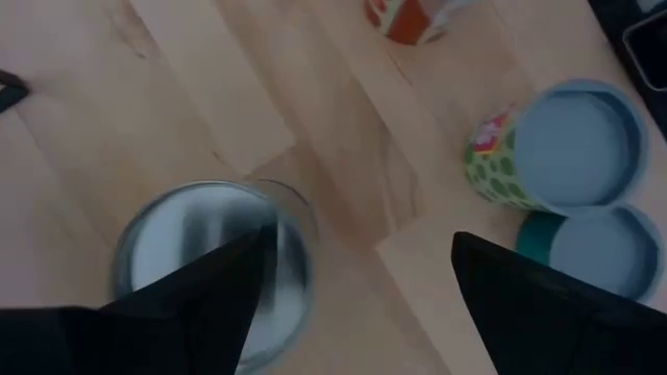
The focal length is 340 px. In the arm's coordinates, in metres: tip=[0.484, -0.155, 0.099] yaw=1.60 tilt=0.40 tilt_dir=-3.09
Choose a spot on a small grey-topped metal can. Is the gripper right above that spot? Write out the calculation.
Small grey-topped metal can: pixel (210, 211)
Spot straight below the gripper: (354, 229)
Gap right in the picture ≈ -0.051 m
Gap up in the picture ≈ 0.012 m
Picture right, in the arm's axes = (cos(yaw), sin(yaw)) = (cos(1.60), sin(1.60)) = (-0.029, 1.000)
Picture up, in the arm's axes = (-sin(yaw), cos(yaw)) = (-1.000, -0.029)
Move = gap right · picture right + gap up · picture up = -0.051 · (-0.029, 1.000) + 0.012 · (-1.000, -0.029) = (-0.011, -0.051) m
New position = tip + move = (0.484, -0.155) + (-0.011, -0.051) = (0.473, -0.206) m
Length of the move = √((-0.011)² + (-0.051)²) = 0.052 m
Lined up (within 0.02 m)? 0.052 ≥ 0.02, so no
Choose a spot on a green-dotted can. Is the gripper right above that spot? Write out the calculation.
Green-dotted can: pixel (557, 151)
Spot straight below the gripper: (354, 229)
Gap right in the picture ≈ 0.095 m
Gap up in the picture ≈ 0.040 m
Picture right, in the arm's axes = (cos(yaw), sin(yaw)) = (cos(1.60), sin(1.60)) = (-0.029, 1.000)
Picture up, in the arm's axes = (-sin(yaw), cos(yaw)) = (-1.000, -0.029)
Move = gap right · picture right + gap up · picture up = 0.095 · (-0.029, 1.000) + 0.040 · (-1.000, -0.029) = (-0.043, 0.094) m
New position = tip + move = (0.484, -0.155) + (-0.043, 0.094) = (0.441, -0.061) m
Length of the move = √((-0.043)² + 0.094²) = 0.103 m
Lined up (within 0.02 m)? 0.103 ≥ 0.02, so no
